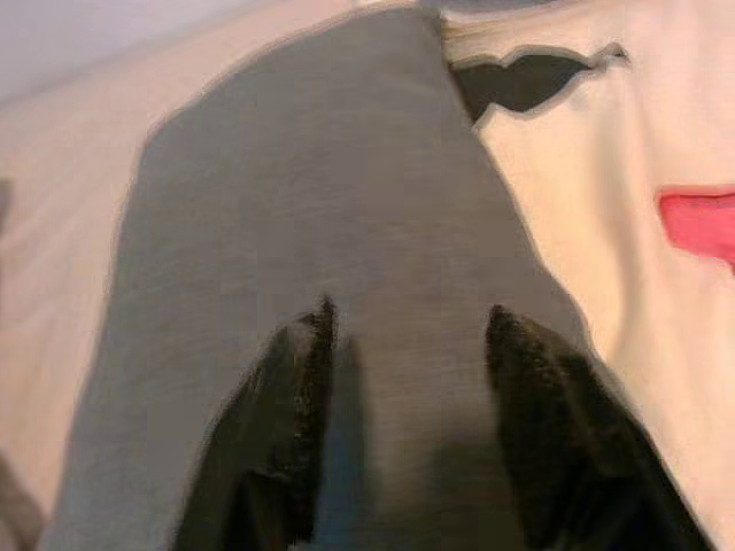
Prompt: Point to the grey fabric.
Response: [343, 207]

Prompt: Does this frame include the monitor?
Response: No.

